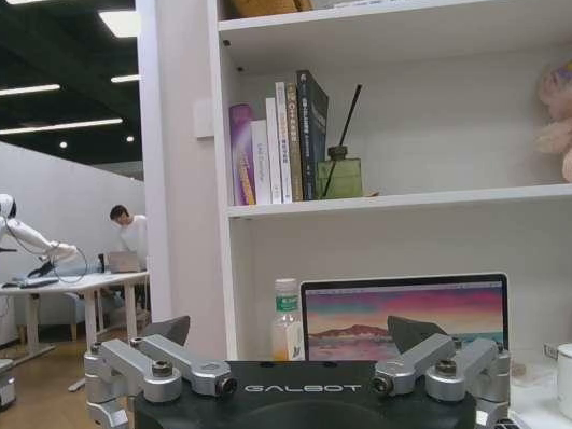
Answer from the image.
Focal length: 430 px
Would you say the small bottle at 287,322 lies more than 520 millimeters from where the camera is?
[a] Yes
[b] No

[a]

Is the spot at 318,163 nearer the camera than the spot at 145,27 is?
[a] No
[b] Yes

[b]

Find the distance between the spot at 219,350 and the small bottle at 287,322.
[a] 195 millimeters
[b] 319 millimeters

[b]

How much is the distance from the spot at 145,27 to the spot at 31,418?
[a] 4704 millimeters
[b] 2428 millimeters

[b]

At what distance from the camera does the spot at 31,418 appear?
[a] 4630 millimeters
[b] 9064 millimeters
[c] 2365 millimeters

[c]

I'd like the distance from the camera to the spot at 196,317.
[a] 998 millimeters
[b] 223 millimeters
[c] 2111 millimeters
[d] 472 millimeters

[a]

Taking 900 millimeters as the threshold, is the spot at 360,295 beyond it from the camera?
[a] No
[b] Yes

[a]

